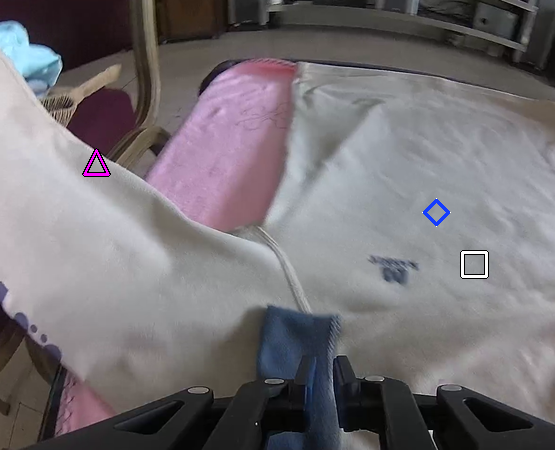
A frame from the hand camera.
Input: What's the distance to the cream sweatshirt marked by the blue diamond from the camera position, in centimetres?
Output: 25.7cm
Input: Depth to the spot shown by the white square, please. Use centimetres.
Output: 22.0cm
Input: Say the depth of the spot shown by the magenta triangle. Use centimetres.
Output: 22.1cm
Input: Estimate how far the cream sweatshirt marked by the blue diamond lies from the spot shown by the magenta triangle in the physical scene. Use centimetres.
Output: 25.4cm
